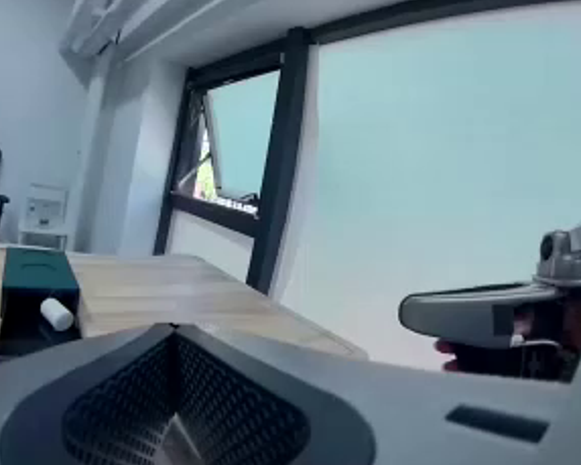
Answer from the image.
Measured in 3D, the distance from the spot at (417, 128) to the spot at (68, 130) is 274.3 cm.
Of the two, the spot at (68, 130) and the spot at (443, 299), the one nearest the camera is the spot at (443, 299).
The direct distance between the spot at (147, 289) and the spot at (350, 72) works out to 113.9 cm.
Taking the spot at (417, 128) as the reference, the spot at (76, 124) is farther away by 115.1 cm.
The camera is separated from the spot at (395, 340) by 113.1 cm.
